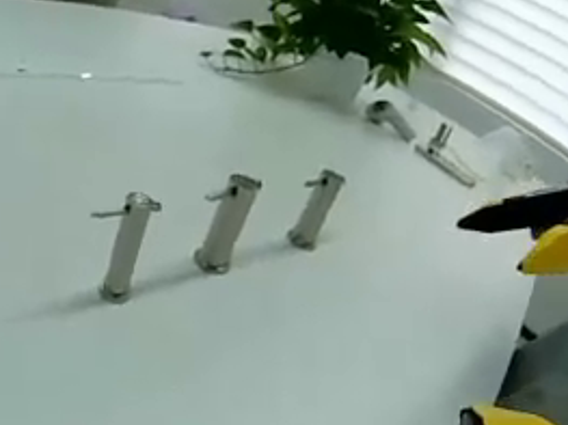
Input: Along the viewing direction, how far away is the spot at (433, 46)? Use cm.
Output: 87.7 cm
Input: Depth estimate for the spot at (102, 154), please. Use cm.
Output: 37.5 cm
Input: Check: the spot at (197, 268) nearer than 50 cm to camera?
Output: Yes
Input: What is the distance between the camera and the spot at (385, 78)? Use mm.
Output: 1085 mm
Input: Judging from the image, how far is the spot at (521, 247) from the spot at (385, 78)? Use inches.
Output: 21.7 in
